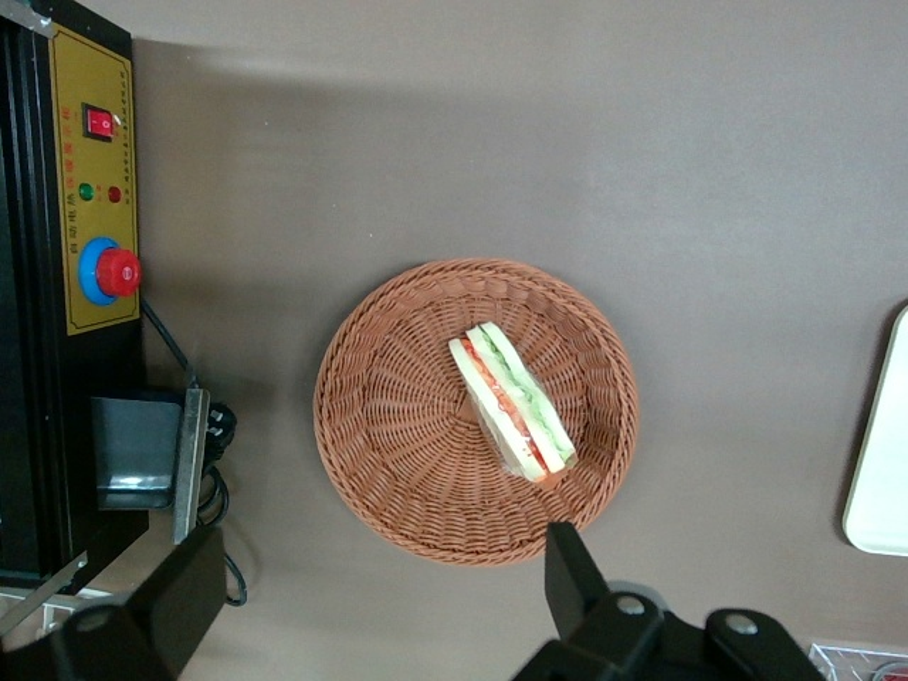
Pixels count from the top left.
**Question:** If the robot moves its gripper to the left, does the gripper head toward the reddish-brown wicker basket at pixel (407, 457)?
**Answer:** Yes.

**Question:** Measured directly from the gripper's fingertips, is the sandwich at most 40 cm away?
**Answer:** Yes.

